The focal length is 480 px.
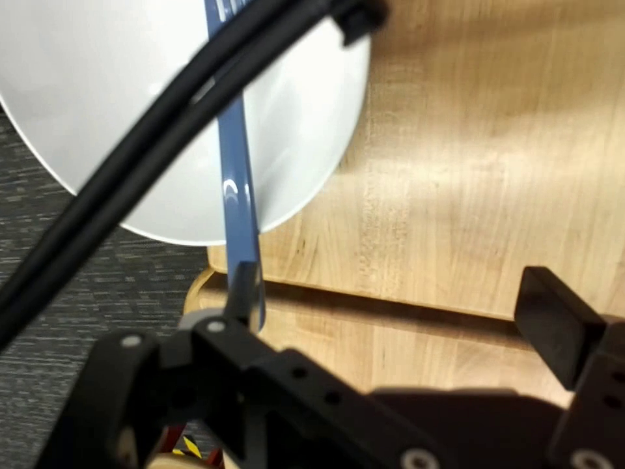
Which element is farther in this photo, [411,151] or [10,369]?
[10,369]

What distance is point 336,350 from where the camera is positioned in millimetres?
326

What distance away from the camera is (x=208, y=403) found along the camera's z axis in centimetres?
11.6

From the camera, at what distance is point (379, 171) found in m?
0.26

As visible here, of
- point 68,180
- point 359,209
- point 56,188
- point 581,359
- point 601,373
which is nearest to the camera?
point 601,373

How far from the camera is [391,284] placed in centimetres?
28.8

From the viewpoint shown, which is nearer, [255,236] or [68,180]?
[255,236]

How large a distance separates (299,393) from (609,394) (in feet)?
0.19

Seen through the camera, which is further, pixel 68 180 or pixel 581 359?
pixel 68 180

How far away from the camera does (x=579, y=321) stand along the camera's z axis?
0.13 m

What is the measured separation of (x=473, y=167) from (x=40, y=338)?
246.3 cm

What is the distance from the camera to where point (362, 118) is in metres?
0.25

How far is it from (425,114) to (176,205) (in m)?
0.13

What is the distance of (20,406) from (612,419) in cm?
312.3

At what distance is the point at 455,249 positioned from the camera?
26.6 cm

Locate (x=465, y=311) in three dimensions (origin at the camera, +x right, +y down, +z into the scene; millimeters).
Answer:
(90, 45, 282)

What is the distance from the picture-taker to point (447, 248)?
267 mm

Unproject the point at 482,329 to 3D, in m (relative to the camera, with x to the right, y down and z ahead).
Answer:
(0.101, 0.057, 0.288)

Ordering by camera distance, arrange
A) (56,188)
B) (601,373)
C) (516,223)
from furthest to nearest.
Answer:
(56,188) > (516,223) > (601,373)

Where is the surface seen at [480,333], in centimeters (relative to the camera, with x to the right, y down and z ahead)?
(10.1, 5.9, 28.8)

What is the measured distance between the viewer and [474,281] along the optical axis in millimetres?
272

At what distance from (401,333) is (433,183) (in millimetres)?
103
